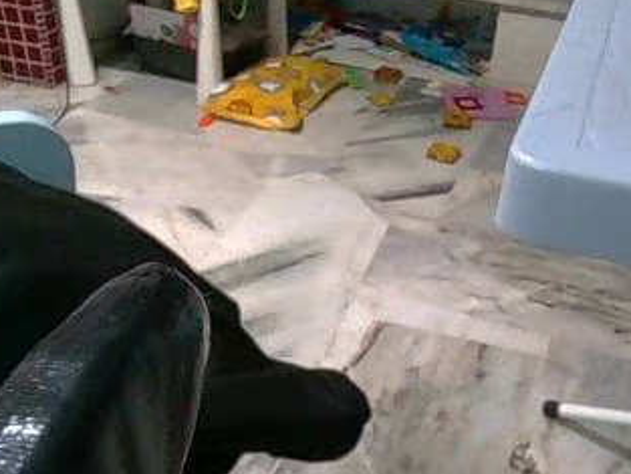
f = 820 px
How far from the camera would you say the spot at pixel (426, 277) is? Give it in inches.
Around 62.7 inches.
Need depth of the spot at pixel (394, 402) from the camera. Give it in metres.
I'd say 1.288 metres.
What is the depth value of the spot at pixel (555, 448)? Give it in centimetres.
Depth: 120.1 centimetres.
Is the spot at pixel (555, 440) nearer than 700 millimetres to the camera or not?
no
